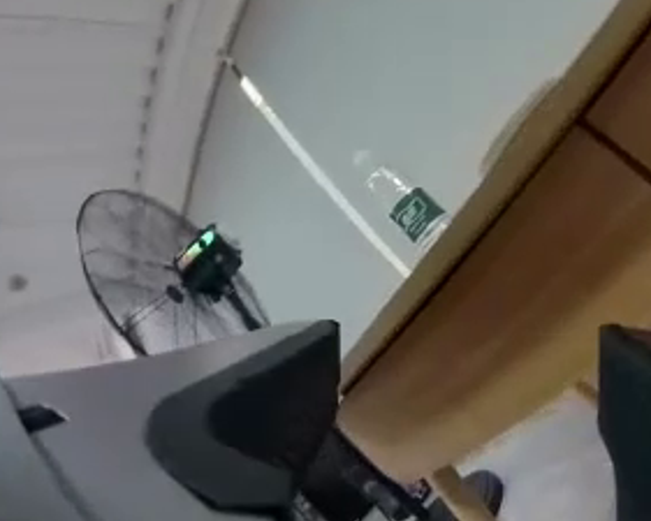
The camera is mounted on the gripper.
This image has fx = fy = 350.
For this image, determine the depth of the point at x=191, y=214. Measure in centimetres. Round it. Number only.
345
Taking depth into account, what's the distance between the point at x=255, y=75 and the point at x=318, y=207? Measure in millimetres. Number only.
980
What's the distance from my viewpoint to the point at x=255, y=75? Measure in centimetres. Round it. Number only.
214
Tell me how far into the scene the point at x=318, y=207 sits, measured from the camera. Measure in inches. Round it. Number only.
79
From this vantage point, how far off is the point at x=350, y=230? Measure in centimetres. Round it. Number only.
188
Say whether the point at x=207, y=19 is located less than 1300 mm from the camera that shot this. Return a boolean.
False
